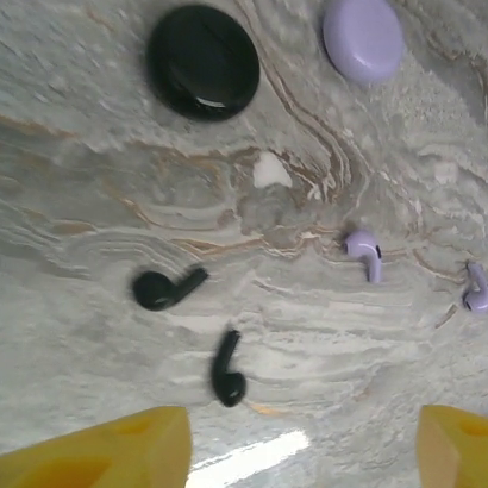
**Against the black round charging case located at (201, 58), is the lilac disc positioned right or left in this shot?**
Right.

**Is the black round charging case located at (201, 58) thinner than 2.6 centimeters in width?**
No.

